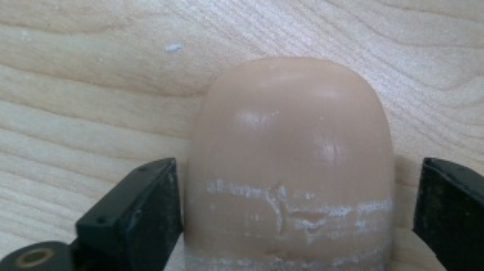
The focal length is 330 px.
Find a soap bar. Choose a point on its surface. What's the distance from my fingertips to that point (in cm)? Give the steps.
Where the fingertips would meet: at (306, 187), depth ≈ 11.2 cm
Soap bar: at (290, 207), depth ≈ 7.2 cm
Forward = object depth - fingertip depth = 7.2 - 11.2 = -4.0 cm
Right of the fingertips ≈ -0.7 cm
Down from the fingertips ≈ 0.2 cm
Straight-line distance = √(forward² + right² + down²) = √((-4.0)² + (-0.7)² + 0.2²) = 4.1 cm
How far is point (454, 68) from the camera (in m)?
0.100
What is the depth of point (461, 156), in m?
0.105
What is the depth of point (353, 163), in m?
0.073
